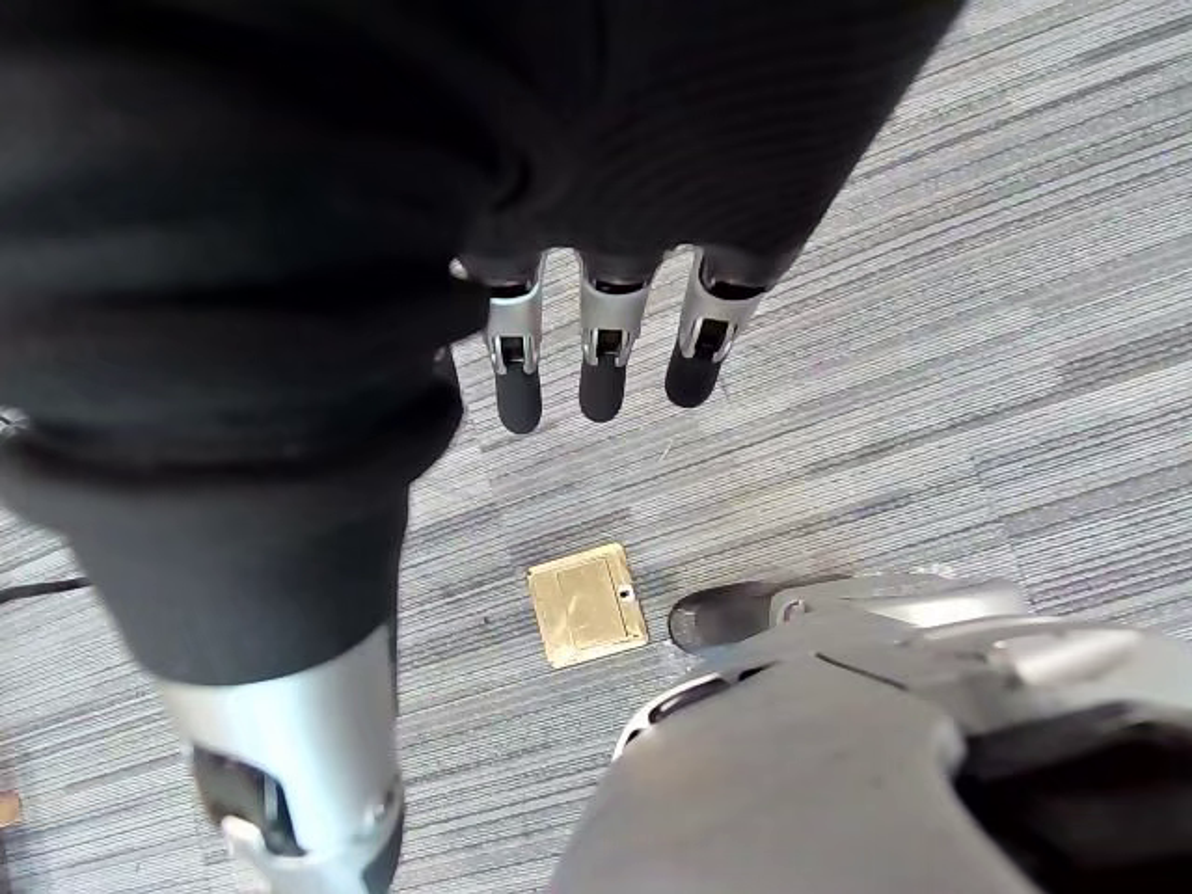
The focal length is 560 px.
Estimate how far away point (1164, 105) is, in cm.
52.8
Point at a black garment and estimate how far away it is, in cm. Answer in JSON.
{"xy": [246, 185], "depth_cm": 3.7}
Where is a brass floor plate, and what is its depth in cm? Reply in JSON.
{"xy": [585, 596], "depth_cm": 61.7}
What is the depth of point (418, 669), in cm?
65.9
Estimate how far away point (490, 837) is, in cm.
61.7
